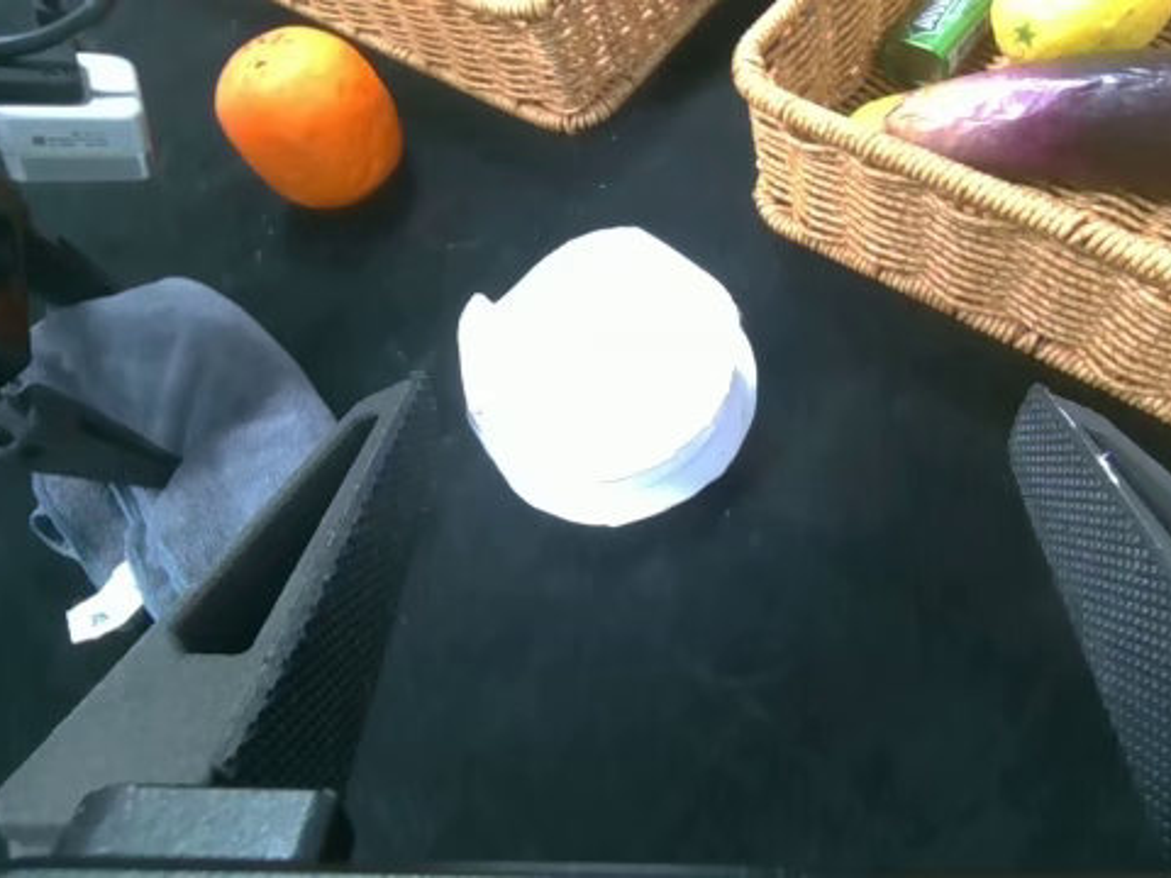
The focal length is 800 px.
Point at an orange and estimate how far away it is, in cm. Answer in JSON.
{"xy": [306, 106], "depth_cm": 33.2}
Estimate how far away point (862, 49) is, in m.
0.32
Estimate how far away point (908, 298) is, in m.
0.29
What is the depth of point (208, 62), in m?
0.47
